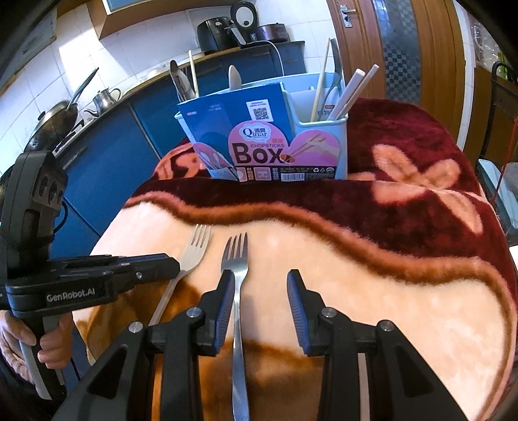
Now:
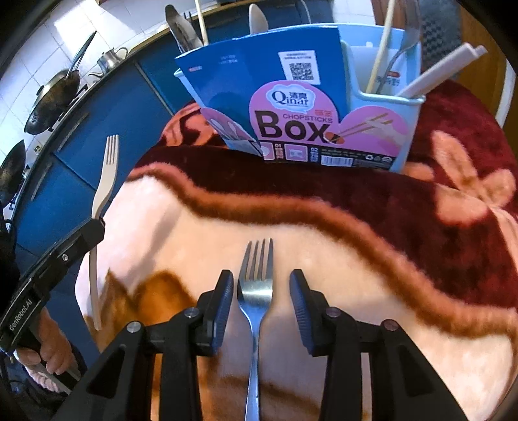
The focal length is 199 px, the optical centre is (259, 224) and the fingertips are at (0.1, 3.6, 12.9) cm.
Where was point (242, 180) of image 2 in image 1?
[224, 197]
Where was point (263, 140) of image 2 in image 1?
[238, 166]
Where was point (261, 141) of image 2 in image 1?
[237, 166]
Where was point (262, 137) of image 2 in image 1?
[237, 163]
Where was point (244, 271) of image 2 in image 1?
[226, 256]
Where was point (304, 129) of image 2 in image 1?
[266, 154]
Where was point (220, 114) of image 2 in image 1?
[208, 147]
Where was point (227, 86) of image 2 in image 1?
[213, 127]
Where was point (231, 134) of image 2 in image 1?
[215, 163]
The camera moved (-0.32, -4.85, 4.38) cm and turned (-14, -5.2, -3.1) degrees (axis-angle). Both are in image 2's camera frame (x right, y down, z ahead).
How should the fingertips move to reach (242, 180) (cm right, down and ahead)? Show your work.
Match in image 1: (224, 197)
Lens distortion: small
Without the rotation = (224, 197) rotated by (14, 5.2, 3.1) degrees = (244, 144)
Parallax in y = 144 - 180 = -36 px
Pixels from centre = 144 - 224 = -80 px
Depth = (focal length * move down - pixels from centre * move ahead) / parallax = (199 * (-4.85) - (-80) * 4.38) / (-36) = (-965.15 - (-350.4)) / (-36) = -614.75 / (-36) = 17.1 cm
Right of the camera = (x - centre x) * depth / focal length = (242 - 259) * 17.1 / 199 = -1.5 cm
Down from the camera = (y - centre y) * depth / focal length = (180 - 224) * 17.1 / 199 = -3.8 cm
Offset = (right, down, depth) - fingertips = (-1.5, -3.8, 17.1) - (0.1, 3.6, 12.9) = (-1.6, -7.4, 4.2) cm
Between the fingers? no
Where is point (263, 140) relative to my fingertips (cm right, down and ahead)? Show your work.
Match in image 1: (238, 166)
Lens distortion: small
Without the rotation = (238, 166) rotated by (14, 5.2, 3.1) degrees = (260, 108)
Parallax in y = 108 - 140 = -32 px
Pixels from centre = 108 - 224 = -116 px
Depth = (focal length * move down - pixels from centre * move ahead) / parallax = (199 * (-4.85) - (-116) * 4.38) / (-32) = (-965.15 - (-508.08)) / (-32) = -457.07 / (-32) = 14.3 cm
Right of the camera ~ 0.3 cm
Down from the camera ~ -6.5 cm
Offset = (right, down, depth) - fingertips = (0.3, -6.5, 14.3) - (0.1, 3.6, 12.9) = (0.2, -10.1, 1.4) cm
Between the fingers? no
